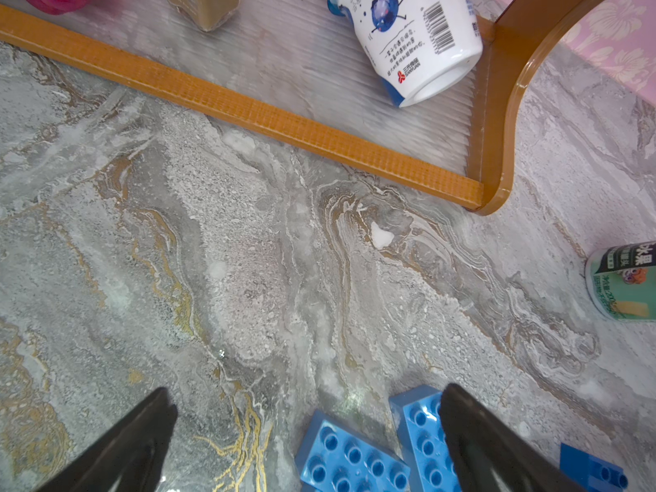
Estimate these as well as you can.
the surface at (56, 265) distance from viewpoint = 15.6 cm
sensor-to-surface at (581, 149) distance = 31.5 cm
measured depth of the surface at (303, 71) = 23.1 cm
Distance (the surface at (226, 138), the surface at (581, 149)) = 36.6 cm
